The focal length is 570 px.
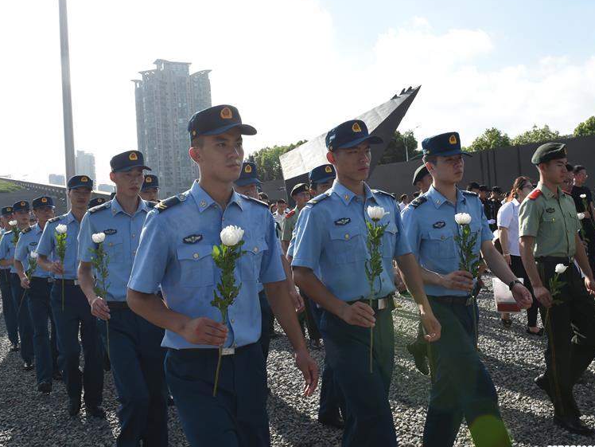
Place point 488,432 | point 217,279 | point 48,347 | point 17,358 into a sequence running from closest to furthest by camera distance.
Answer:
point 217,279 < point 488,432 < point 48,347 < point 17,358

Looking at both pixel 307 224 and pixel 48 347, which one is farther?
pixel 48 347

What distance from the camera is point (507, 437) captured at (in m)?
3.27

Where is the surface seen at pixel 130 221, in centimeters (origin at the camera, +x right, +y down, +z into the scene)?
(-146, -2, 500)

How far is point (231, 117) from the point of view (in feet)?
9.38

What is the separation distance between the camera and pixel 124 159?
16.5ft

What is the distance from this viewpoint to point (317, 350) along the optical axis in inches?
313

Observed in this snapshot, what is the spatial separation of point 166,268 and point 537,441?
10.9 feet

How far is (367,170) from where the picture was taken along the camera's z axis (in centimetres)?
365

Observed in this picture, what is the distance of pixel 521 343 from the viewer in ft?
24.8

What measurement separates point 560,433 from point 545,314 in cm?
94

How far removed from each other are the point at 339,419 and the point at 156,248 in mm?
3084

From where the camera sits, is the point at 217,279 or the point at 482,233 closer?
the point at 217,279

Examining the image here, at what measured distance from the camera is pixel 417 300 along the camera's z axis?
353cm

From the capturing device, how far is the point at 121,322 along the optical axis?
14.5 feet

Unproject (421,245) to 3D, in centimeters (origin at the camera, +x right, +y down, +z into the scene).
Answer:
(94, 17, 427)

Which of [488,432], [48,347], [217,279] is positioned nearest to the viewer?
[217,279]

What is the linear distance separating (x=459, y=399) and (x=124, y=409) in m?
2.36

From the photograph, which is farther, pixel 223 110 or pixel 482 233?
pixel 482 233

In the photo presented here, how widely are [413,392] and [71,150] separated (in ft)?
29.4

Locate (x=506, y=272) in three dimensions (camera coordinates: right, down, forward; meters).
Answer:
(1.52, 0.36, 4.10)

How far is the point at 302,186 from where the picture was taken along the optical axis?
378 inches

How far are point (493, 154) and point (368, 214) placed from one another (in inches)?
1119
